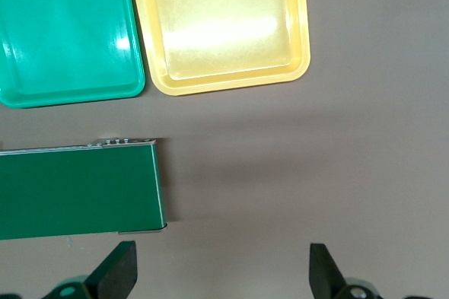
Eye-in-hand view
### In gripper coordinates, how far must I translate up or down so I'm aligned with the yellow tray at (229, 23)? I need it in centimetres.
Up 22.0cm.

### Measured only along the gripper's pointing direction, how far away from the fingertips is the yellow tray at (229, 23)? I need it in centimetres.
35.6cm.

